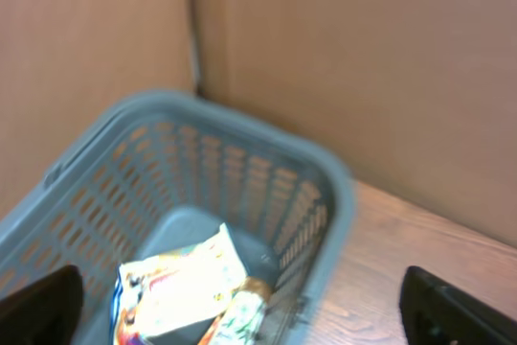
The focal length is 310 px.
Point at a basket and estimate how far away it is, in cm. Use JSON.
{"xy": [179, 167], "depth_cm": 47.9}
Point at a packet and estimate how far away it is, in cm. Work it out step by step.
Location: (174, 287)
Edges: (111, 313), (240, 262)
Span in pixels = sqrt((240 - 111)^2 + (313 - 262)^2) = 139 px
Real span: about 21.1 cm
Distance = focal length * real span / span in pixels = 310 * 21.1 / 139 = 47.1 cm
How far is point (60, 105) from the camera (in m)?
0.439
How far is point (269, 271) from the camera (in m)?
0.511
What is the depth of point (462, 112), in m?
0.450
